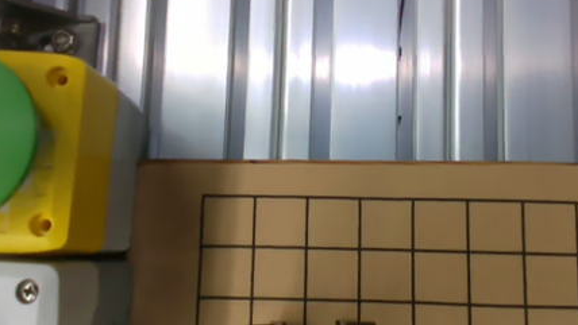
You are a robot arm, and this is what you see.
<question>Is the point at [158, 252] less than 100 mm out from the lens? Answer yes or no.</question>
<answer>no</answer>
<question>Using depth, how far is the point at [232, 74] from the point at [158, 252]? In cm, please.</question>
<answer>around 8.8 cm</answer>
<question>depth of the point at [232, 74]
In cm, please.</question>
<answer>around 28.8 cm</answer>
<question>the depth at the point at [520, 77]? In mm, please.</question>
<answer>around 276 mm</answer>
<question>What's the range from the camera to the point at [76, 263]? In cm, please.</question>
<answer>around 22.5 cm</answer>
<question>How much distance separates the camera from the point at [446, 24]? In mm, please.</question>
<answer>around 283 mm</answer>
